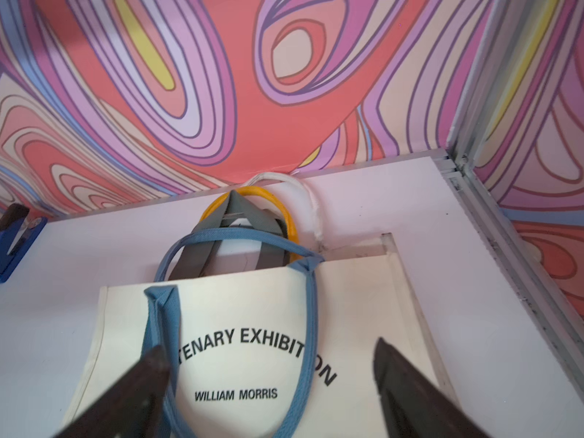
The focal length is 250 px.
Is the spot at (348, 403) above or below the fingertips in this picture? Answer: below
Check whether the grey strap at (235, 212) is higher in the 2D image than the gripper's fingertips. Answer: yes
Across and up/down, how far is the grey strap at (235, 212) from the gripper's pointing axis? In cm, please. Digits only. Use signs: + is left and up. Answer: [+6.5, -7.6]
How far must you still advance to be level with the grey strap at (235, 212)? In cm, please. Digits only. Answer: 28.8
